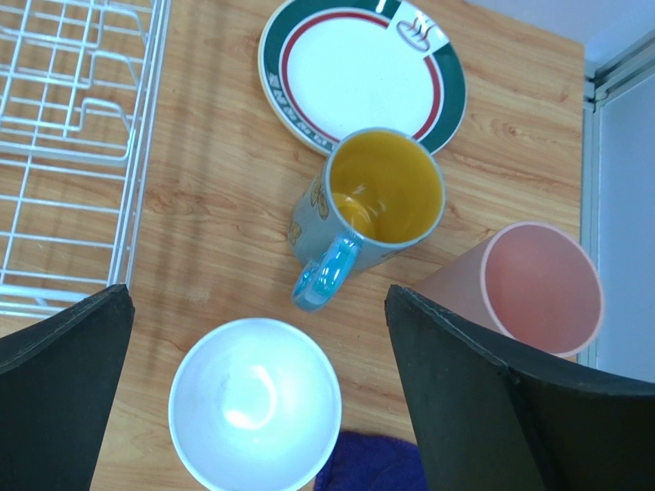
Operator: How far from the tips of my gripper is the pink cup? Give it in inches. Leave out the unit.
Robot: 11
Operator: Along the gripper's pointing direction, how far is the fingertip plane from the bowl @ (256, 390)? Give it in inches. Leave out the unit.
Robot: 2
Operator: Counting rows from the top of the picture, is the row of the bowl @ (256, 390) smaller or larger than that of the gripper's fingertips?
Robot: larger
